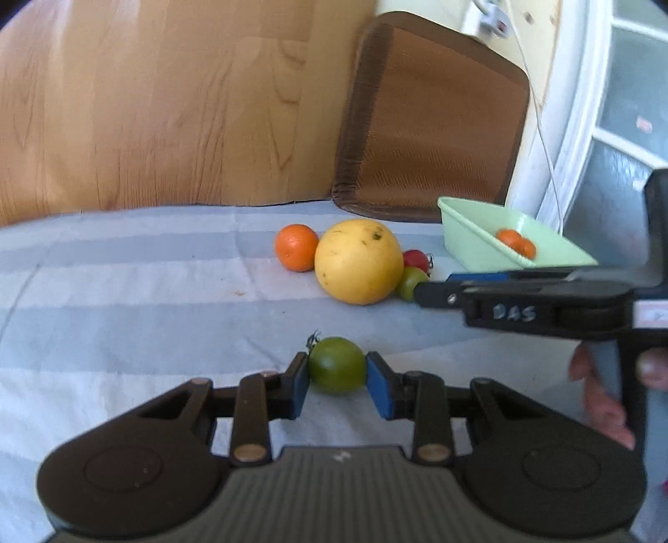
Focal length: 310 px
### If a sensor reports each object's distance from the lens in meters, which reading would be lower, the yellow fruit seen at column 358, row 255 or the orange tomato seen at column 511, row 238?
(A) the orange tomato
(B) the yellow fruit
B

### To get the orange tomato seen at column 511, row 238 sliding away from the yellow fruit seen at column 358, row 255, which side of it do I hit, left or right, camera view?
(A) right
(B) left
B

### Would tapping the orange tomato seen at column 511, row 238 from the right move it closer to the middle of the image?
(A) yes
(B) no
A

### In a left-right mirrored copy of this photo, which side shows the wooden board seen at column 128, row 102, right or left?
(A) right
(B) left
A

